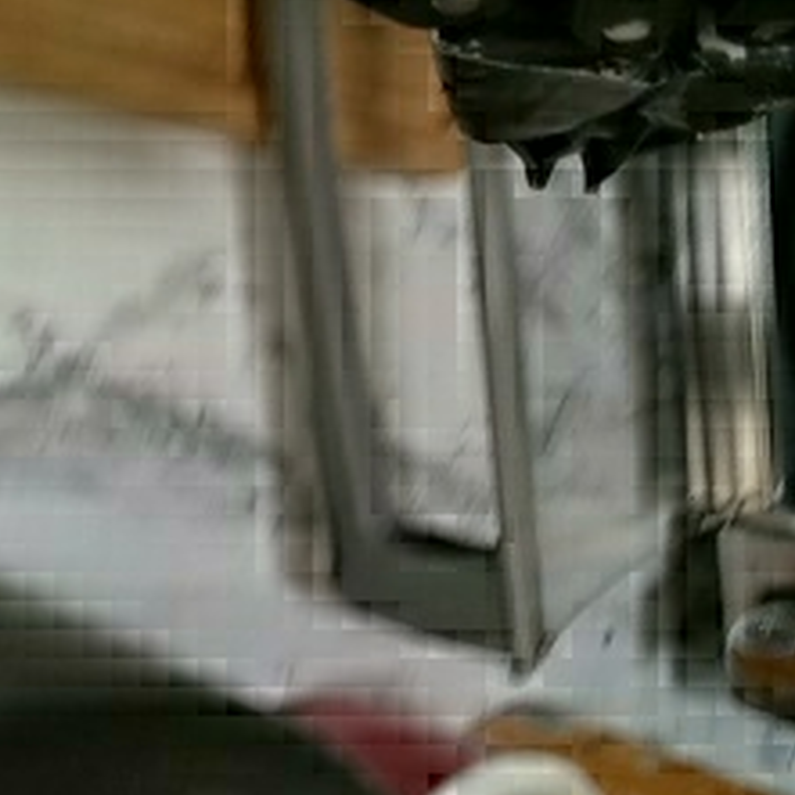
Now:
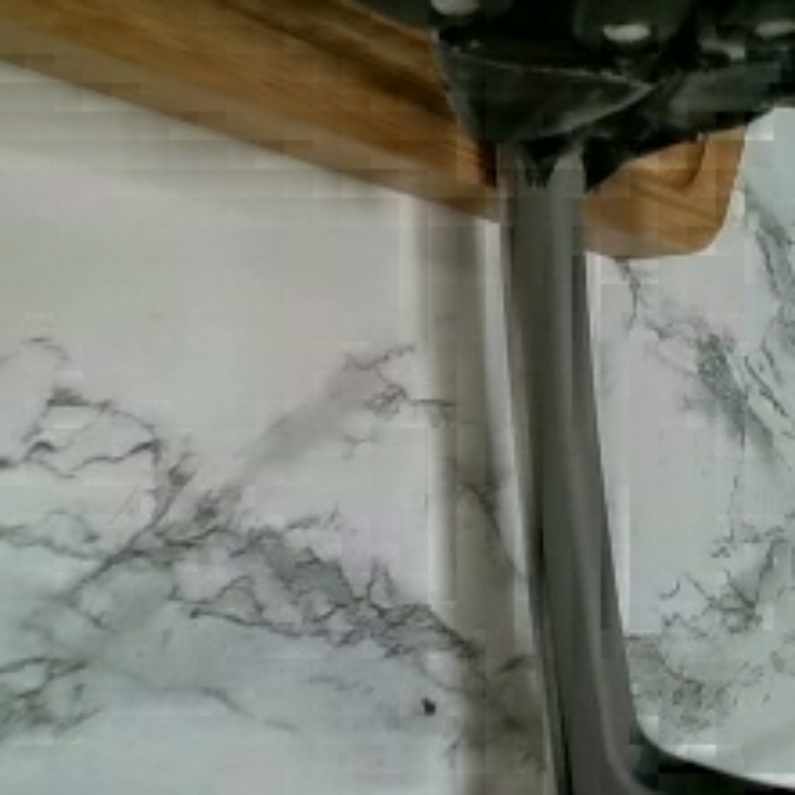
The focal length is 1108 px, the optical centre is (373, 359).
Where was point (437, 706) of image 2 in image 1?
[257, 501]
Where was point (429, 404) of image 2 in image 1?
[244, 291]
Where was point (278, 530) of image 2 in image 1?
[125, 378]
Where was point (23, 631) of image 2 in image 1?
out of view
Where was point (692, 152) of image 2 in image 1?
hidden
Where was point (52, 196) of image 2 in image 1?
out of view
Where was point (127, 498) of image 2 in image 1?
[10, 354]
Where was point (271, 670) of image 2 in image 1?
[124, 473]
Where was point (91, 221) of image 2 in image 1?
out of view
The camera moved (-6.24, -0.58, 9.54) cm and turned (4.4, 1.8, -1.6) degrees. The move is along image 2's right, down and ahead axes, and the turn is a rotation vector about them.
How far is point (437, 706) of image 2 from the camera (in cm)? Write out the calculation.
In image 1: (257, 501)
Lens distortion: small
With the camera's turn undone = (257, 501) rotated by (-4.4, -1.8, 1.6) degrees = (215, 585)
Parallax in x = 215 − 437 = -222 px
Pixels from centre = 215 − 373 = -158 px
Depth = (focal length × move right − pixels from centre × move ahead) ÷ parallax = (1108 × (-6.24) − (-158) × 9.54) ÷ (-222) = (-6913.92 − (-1507.32)) ÷ (-222) = -5406.6 ÷ (-222) = 24.4 cm
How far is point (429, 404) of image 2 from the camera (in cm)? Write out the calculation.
In image 1: (244, 291)
Lens distortion: small
With the camera's turn undone = (244, 291) rotated by (-4.4, -1.8, 1.6) degrees = (210, 372)
Parallax in x = 210 − 429 = -219 px
Pixels from centre = 210 − 373 = -163 px
Depth = (focal length × move right − pixels from centre × move ahead) ÷ parallax = (1108 × (-6.24) − (-163) × 9.54) ÷ (-219) = (-6913.92 − (-1555.02)) ÷ (-219) = -5358.9 ÷ (-219) = 24.5 cm
